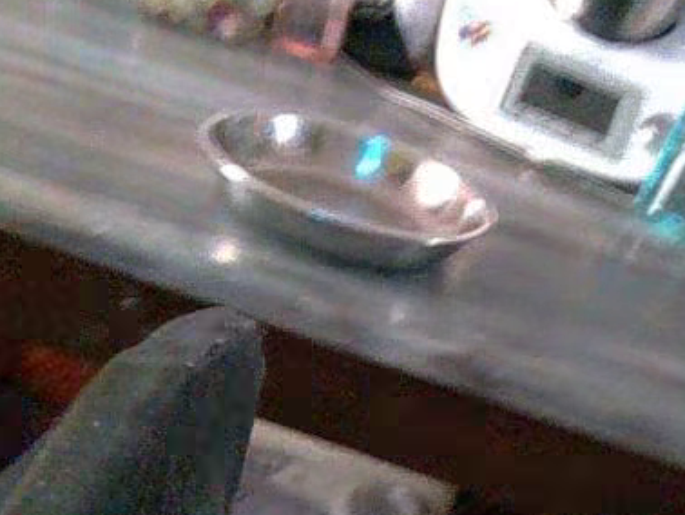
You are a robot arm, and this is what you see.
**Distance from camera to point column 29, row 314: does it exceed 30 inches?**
No.

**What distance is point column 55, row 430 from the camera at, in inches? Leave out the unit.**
2.7

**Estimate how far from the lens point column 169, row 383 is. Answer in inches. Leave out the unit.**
3.0

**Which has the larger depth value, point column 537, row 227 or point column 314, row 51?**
point column 314, row 51

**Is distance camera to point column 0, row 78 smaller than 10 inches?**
No.

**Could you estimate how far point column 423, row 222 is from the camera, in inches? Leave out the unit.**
16.5

